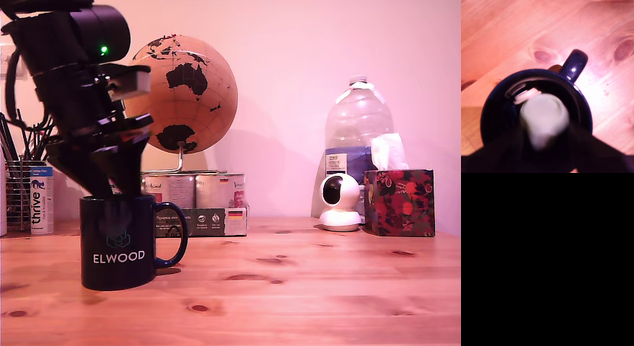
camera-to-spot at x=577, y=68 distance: 0.14 m.
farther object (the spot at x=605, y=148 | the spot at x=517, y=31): The spot at x=517, y=31.
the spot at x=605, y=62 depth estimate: 0.22 m.
